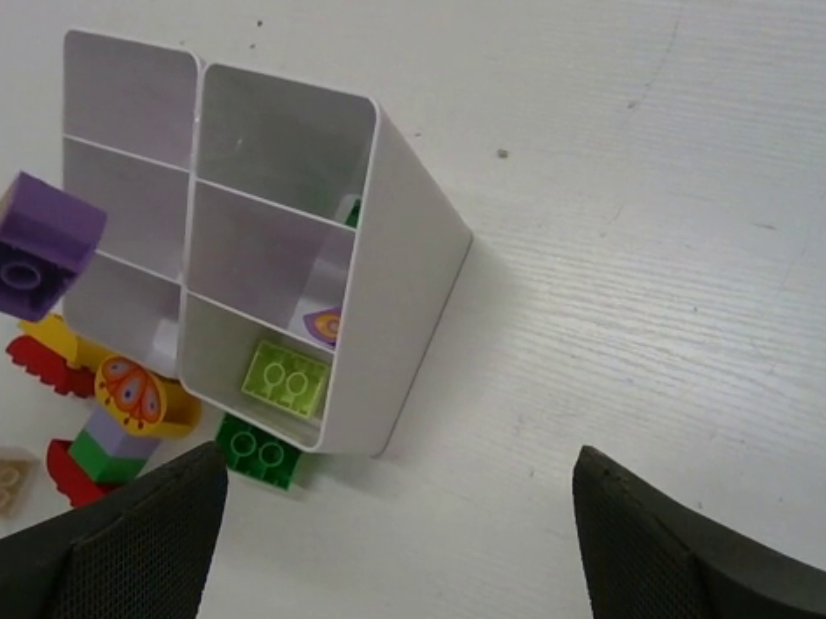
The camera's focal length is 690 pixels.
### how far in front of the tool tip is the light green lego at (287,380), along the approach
approximately 16.5 centimeters

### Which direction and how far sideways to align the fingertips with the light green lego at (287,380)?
left 7.3 centimeters

